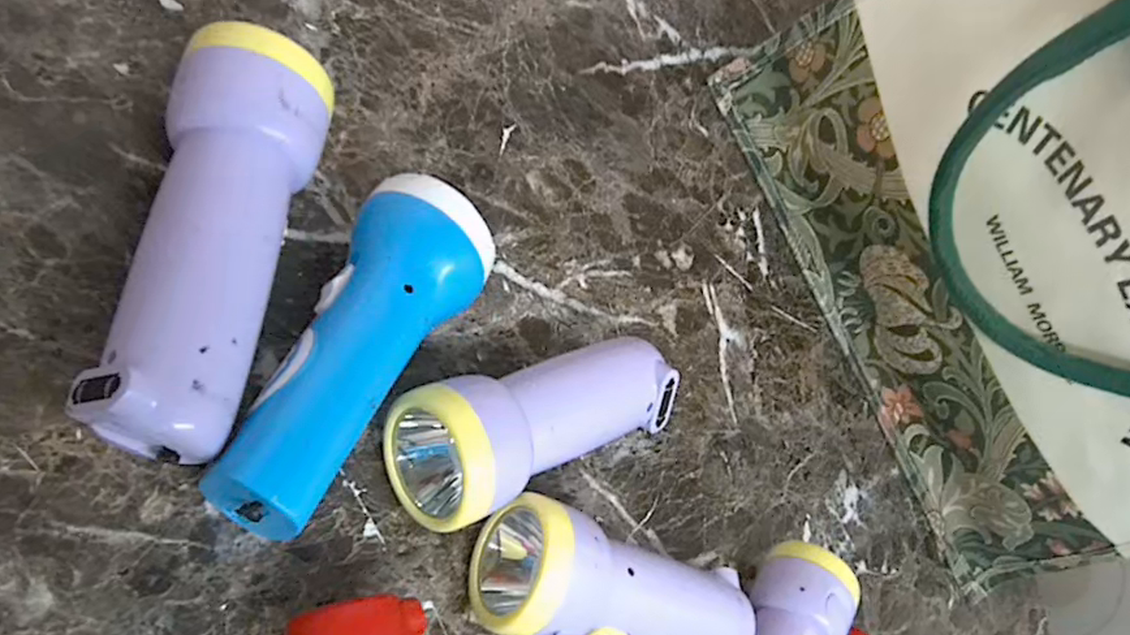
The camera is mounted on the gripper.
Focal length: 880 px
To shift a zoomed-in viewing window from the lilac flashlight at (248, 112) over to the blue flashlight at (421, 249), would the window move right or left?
right
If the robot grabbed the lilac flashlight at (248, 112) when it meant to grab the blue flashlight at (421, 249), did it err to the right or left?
left
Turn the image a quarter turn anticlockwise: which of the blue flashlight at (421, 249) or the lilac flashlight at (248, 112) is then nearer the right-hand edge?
the blue flashlight
